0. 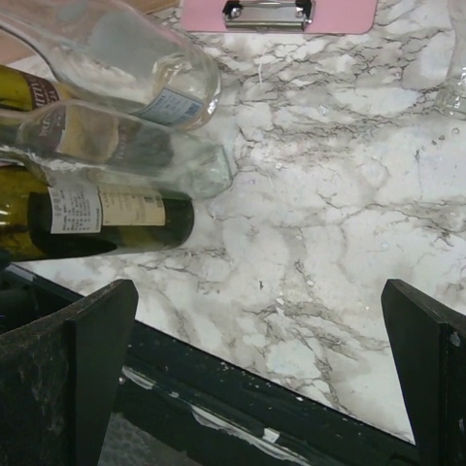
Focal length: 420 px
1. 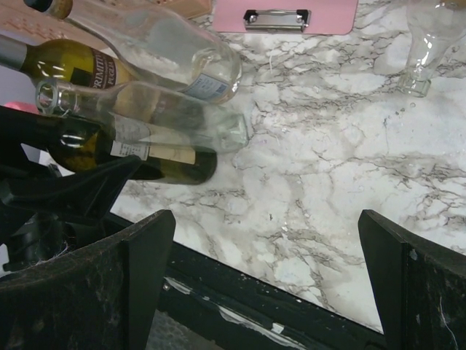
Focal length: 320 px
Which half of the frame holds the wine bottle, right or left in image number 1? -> Left.
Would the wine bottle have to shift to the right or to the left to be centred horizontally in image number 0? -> Right.
